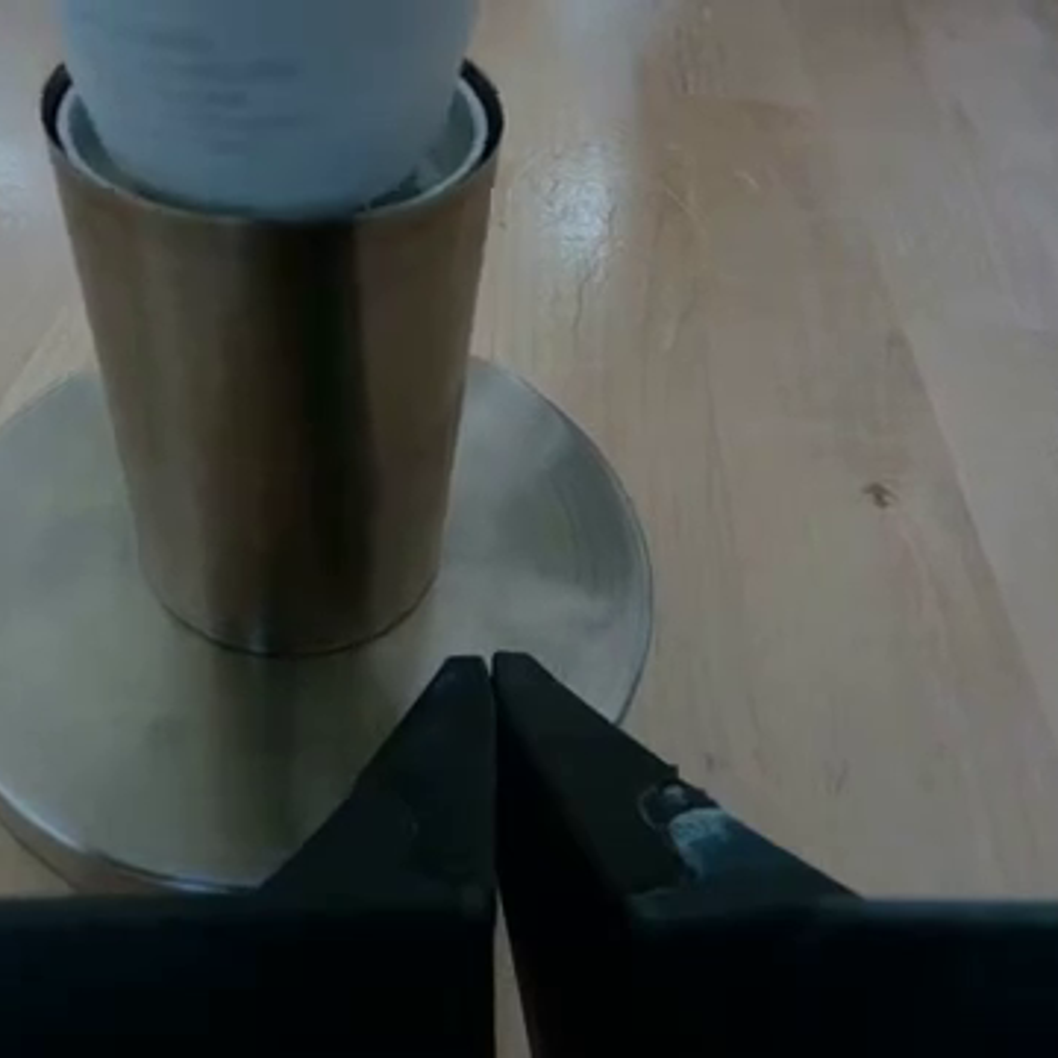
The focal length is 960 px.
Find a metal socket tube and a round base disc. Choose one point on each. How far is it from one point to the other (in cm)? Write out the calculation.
Metal socket tube: pixel (274, 324), depth ~ 8.5 cm
Round base disc: pixel (171, 750), depth ~ 11.6 cm
Gap across the image ~ 4.8 cm
Depth gap = 11.6 - 8.5 = 3.1 cm
Straight-line distance = sqrt(gap across the image**2 + depth gap**2) = sqrt(4.8**2 + 3.1**2) = 5.7 cm
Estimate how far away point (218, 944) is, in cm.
3.5
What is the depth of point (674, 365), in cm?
18.9
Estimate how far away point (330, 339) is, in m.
0.087
